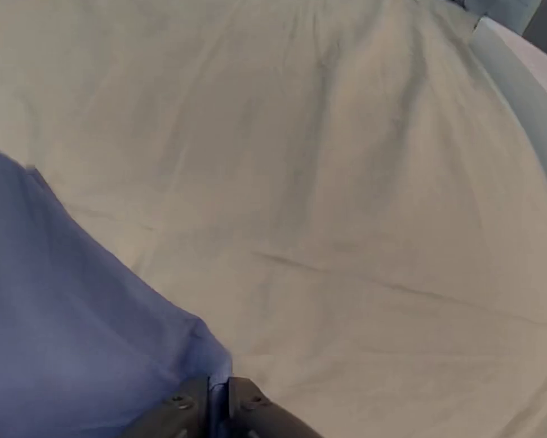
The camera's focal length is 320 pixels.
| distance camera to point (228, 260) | 0.14 meters |
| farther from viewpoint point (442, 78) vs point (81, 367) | point (442, 78) |
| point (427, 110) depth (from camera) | 0.25 meters |
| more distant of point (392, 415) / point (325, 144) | point (325, 144) |
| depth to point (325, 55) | 0.26 meters |
